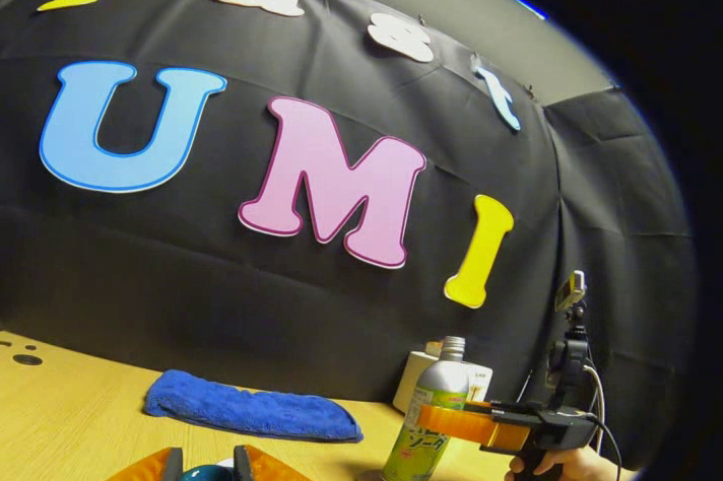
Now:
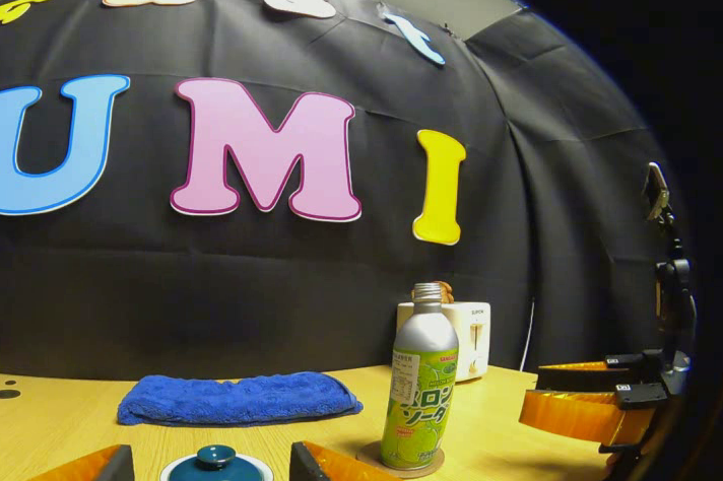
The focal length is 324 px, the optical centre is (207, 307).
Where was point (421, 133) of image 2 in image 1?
[479, 198]
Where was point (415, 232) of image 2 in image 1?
[446, 290]
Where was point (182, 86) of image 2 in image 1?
[275, 102]
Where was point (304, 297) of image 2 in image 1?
[332, 327]
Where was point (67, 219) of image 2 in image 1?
[133, 204]
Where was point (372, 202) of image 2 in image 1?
[417, 254]
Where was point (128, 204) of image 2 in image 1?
[196, 204]
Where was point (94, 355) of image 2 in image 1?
[123, 340]
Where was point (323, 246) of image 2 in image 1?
[363, 285]
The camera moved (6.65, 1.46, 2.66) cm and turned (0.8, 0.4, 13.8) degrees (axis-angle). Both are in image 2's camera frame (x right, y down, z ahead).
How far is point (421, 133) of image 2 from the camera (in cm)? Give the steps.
Same point in image 1: (479, 198)
Lens distortion: too large to triangulate
Depth ≈ 51.0 cm
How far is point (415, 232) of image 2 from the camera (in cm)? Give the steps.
Same point in image 1: (446, 290)
Lens distortion: too large to triangulate
Depth ≈ 54.3 cm
